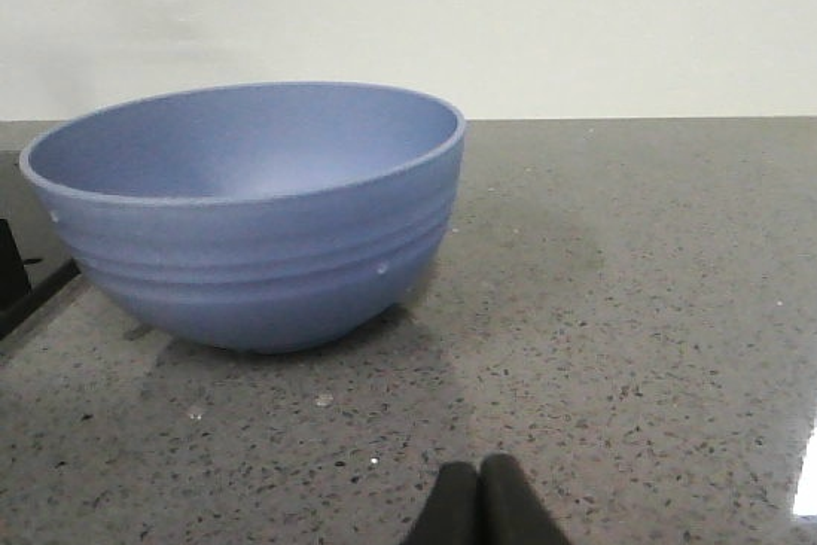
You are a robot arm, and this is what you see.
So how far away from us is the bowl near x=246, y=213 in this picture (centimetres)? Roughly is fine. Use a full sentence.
The distance from the camera to the bowl near x=246, y=213 is 20 centimetres.

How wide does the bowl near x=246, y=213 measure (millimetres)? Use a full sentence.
Edge to edge, the bowl near x=246, y=213 spans 122 millimetres.

